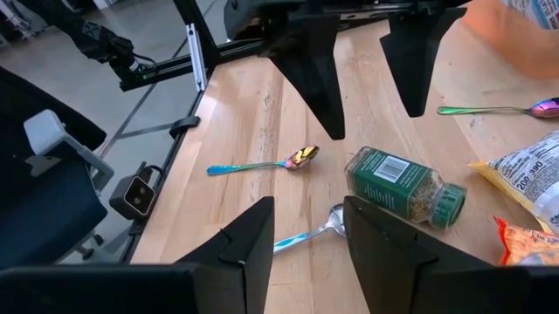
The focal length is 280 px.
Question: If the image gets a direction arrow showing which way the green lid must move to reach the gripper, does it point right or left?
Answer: left

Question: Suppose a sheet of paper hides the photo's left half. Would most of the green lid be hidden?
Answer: no

